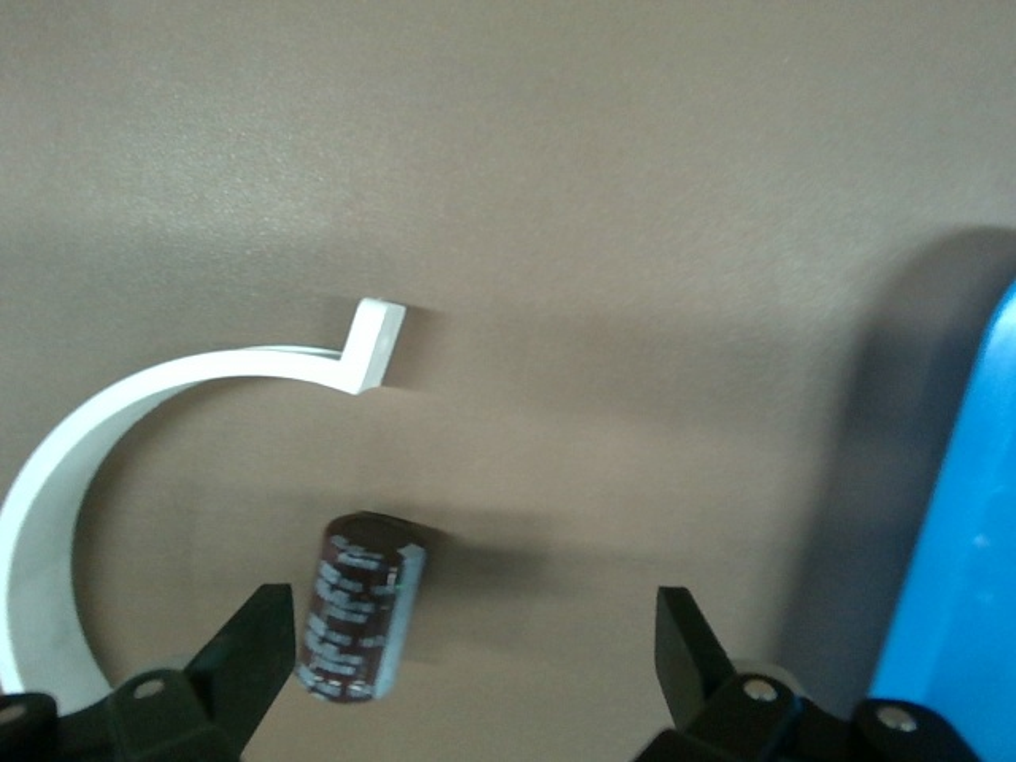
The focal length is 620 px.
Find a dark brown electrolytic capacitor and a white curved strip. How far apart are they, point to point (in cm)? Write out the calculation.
Dark brown electrolytic capacitor: pixel (361, 607), depth ~ 16.7 cm
White curved strip: pixel (97, 461), depth ~ 18.6 cm
Gap across the image ~ 9.3 cm
Depth gap = 18.6 - 16.7 = 1.9 cm
Straight-line distance = sqrt(gap across the image**2 + depth gap**2) = sqrt(9.3**2 + 1.9**2) = 9.5 cm
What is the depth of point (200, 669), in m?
0.115
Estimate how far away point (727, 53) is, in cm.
16.8
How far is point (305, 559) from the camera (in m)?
0.196
